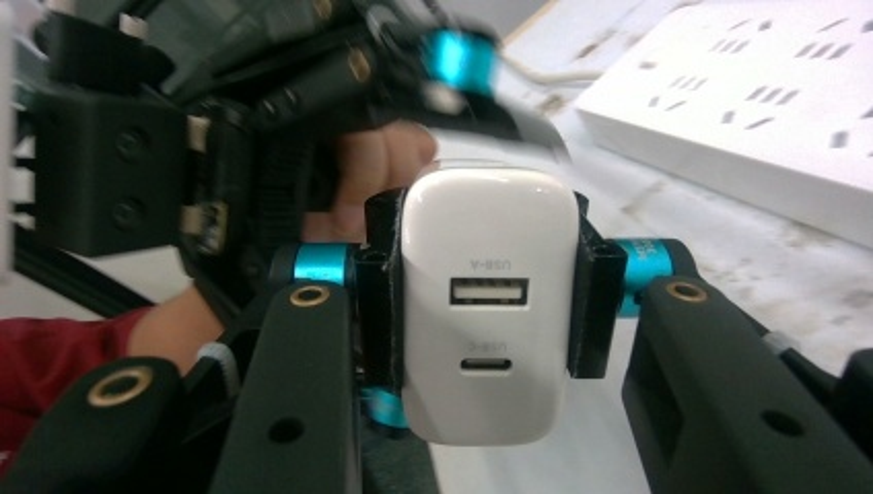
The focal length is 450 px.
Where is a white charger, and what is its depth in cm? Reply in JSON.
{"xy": [489, 227], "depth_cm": 8.7}
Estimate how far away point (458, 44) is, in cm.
12.7
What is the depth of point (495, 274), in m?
0.089
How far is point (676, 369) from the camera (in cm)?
6.4
